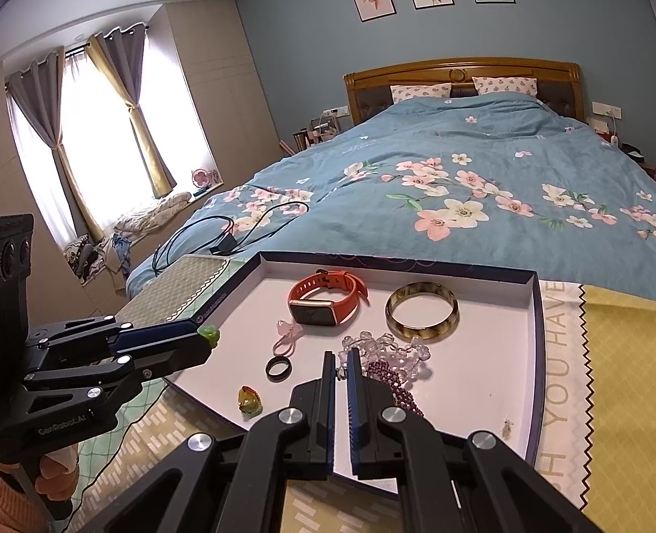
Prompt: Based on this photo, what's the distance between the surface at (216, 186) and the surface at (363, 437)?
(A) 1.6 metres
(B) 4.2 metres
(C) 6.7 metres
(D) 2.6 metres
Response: (D)

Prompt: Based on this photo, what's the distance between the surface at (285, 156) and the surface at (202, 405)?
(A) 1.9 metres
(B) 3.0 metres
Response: (B)

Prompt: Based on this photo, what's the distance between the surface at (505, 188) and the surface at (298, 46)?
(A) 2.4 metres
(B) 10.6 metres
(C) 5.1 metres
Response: (A)

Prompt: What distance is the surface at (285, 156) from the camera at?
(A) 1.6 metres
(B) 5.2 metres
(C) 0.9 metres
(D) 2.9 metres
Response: (D)

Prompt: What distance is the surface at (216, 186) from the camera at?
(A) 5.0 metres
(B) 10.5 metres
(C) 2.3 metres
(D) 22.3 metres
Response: (C)

